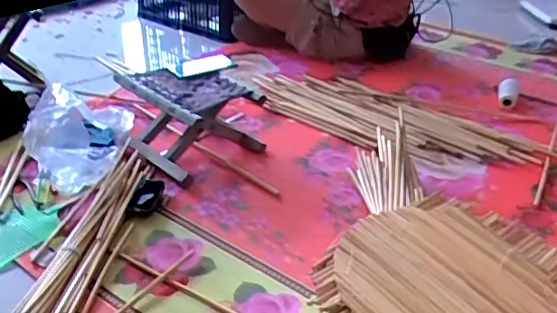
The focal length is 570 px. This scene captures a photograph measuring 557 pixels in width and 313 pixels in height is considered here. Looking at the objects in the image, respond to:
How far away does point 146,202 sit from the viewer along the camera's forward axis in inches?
43.68

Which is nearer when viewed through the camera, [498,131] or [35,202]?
[35,202]

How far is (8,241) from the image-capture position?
103.0cm

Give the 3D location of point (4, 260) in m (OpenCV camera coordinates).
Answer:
(-0.480, 0.183, 1.005)

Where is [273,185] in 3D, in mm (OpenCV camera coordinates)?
(-11, 63, 1232)

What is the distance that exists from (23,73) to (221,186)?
667 mm

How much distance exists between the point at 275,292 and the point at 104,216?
35.3 centimetres

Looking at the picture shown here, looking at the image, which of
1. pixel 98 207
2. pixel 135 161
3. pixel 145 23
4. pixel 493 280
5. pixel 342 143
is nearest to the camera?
pixel 493 280

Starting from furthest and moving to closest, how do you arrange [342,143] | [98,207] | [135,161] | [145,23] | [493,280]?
[145,23]
[342,143]
[135,161]
[98,207]
[493,280]

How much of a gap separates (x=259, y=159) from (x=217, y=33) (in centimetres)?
74.0

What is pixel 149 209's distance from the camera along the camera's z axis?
1105 millimetres

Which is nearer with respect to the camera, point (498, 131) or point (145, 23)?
point (498, 131)

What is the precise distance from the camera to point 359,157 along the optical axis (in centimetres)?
125.7

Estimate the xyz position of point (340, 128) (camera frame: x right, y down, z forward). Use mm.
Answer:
(152, -68, 1408)

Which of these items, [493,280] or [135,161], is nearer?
[493,280]

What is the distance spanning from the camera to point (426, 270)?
0.864 metres

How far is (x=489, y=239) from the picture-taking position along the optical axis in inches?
37.80

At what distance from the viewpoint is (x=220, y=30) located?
1971mm

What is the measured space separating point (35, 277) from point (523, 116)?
1.243 metres

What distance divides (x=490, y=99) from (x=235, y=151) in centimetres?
74.5

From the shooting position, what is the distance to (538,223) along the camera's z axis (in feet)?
3.773

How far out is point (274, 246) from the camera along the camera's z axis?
1064 mm

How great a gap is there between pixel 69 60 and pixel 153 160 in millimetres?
683
